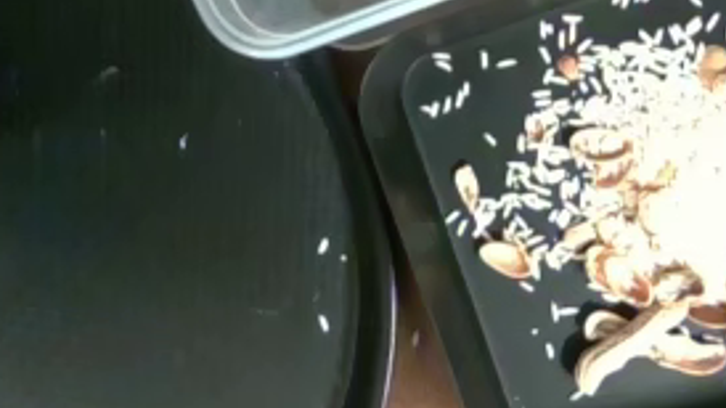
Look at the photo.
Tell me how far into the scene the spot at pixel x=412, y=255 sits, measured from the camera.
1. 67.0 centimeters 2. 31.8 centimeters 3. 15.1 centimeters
2
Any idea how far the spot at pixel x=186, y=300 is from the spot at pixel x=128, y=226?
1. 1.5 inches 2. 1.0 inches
1
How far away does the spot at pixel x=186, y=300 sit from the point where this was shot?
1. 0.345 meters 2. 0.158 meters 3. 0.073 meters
1
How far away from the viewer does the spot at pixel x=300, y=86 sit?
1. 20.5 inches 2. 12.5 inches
2
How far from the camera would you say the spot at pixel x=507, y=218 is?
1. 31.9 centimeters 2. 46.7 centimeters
1
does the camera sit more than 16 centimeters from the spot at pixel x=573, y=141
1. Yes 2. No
1
